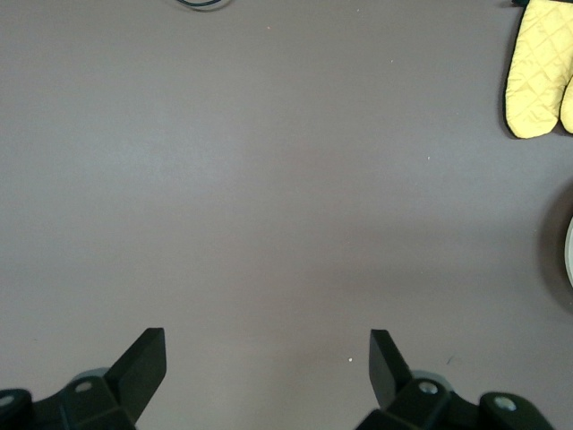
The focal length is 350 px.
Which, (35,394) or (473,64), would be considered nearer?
(473,64)

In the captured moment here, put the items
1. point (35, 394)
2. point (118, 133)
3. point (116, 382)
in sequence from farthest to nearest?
point (35, 394)
point (118, 133)
point (116, 382)

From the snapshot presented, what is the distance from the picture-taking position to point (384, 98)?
602mm

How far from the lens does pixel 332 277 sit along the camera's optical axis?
24.70 inches

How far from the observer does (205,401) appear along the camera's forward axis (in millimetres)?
645

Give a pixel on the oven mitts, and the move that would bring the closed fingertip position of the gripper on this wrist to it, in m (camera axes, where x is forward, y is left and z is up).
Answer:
(540,67), offset (0.421, -0.437, 0.319)

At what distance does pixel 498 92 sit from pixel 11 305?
0.949 metres

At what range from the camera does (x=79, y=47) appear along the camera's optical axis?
585 millimetres

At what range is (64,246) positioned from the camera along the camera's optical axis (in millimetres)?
615

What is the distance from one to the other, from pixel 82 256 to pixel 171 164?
0.231 meters

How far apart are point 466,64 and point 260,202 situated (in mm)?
433

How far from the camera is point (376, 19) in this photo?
59.0 cm

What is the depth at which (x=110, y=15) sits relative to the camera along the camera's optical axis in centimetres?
58.1

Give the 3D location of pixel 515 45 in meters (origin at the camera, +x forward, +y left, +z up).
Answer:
(0.592, -0.389, 0.299)

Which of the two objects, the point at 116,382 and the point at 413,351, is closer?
the point at 116,382

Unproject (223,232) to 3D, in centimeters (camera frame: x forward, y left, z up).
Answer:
(61.6, 11.7, -2.4)

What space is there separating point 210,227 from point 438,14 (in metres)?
0.539

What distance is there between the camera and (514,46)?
59.2 centimetres
